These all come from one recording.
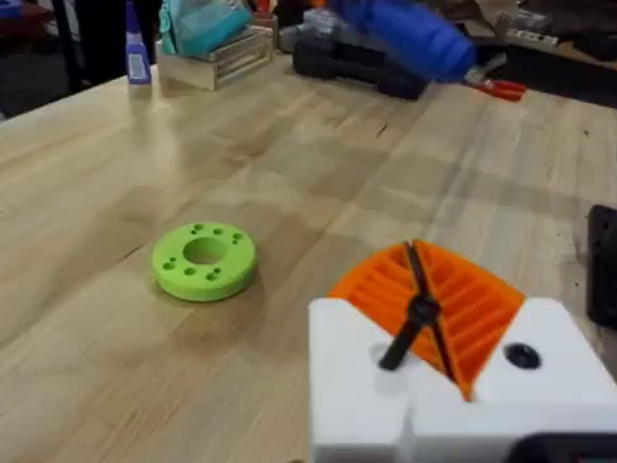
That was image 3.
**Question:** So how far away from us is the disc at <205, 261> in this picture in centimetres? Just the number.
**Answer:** 42.0

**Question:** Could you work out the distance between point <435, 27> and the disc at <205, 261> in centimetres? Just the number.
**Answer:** 27.1

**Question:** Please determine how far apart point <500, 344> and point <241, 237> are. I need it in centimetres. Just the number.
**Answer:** 33.3

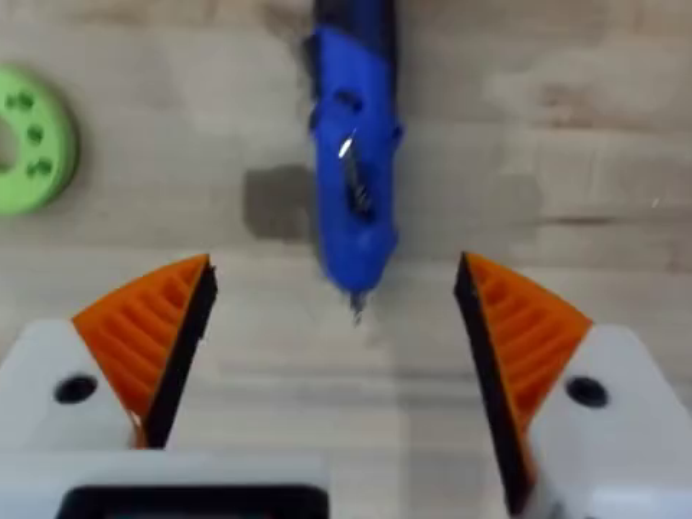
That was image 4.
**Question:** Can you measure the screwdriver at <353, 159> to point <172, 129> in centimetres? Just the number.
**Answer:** 12.6

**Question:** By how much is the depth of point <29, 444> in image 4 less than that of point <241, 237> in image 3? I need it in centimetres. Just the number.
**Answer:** 31.4

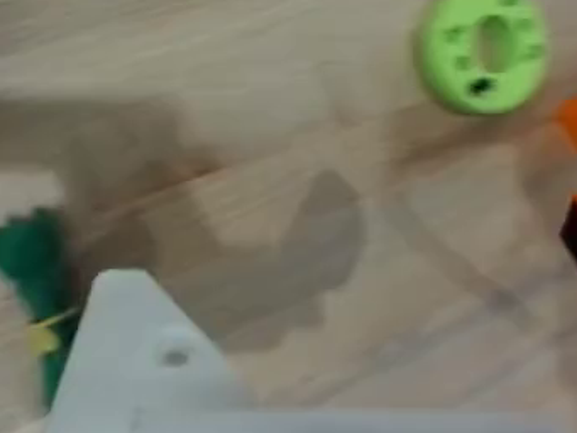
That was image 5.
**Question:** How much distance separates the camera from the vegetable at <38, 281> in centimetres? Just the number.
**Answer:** 29.9

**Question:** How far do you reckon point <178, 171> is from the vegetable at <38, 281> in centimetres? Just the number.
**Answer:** 9.2

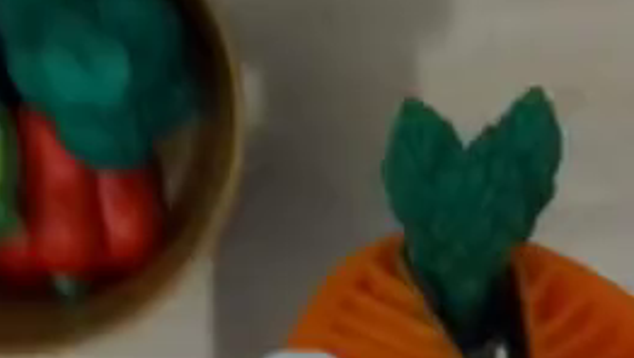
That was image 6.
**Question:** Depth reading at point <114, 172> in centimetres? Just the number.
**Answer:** 26.8

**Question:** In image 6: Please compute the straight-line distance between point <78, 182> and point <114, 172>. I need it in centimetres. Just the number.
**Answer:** 1.1

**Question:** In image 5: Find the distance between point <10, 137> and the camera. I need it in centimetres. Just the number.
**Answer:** 30.7

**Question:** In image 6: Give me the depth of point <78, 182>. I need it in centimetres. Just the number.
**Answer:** 26.7

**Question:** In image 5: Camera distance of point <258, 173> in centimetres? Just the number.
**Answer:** 35.7

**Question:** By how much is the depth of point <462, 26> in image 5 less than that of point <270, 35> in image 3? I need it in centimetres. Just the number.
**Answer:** 47.2

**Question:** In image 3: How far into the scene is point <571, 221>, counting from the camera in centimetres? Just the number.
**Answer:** 53.5

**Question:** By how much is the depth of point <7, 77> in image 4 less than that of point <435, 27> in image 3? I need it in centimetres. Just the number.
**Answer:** 6.3

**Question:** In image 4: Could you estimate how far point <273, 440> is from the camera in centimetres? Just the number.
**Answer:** 40.2

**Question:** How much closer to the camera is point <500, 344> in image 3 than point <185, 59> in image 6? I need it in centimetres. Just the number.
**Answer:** 14.9

